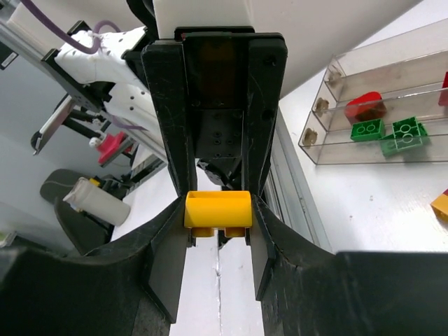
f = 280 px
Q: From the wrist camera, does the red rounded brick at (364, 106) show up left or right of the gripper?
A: right
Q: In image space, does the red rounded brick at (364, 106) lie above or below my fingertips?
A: above
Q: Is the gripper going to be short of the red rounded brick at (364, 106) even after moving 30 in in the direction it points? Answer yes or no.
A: no
